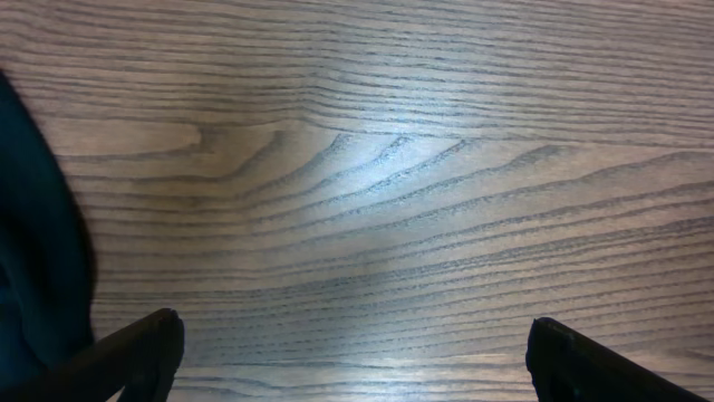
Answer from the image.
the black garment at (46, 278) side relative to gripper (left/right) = left
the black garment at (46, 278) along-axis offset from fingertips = 50 mm
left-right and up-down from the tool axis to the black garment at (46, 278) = left 130 mm; down 23 mm
